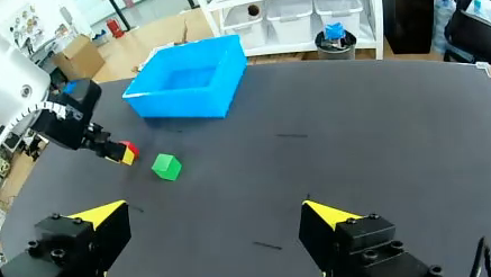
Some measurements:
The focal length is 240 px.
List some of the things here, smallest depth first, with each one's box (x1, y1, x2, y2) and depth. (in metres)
- green cube: [152, 153, 182, 181]; 0.349 m
- blue plastic bin: [122, 35, 247, 118]; 0.528 m
- black trash can: [315, 32, 356, 60]; 1.164 m
- white metal shelf: [244, 21, 376, 57]; 1.271 m
- clear plastic storage box: [222, 3, 267, 51]; 1.523 m
- cardboard box: [52, 35, 104, 80]; 2.845 m

